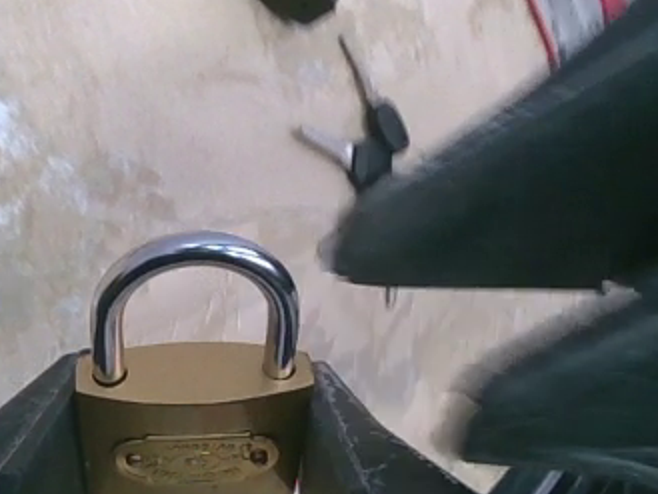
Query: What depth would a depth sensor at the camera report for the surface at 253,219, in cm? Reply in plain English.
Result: The distance from the camera to the surface at 253,219 is 31.2 centimeters.
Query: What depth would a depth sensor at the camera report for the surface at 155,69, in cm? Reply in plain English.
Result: The distance from the camera to the surface at 155,69 is 28.8 centimeters.
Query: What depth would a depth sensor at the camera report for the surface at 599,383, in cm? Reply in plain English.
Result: The distance from the camera to the surface at 599,383 is 10.1 centimeters.
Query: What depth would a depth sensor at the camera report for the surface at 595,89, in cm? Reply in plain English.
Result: The distance from the camera to the surface at 595,89 is 12.8 centimeters.
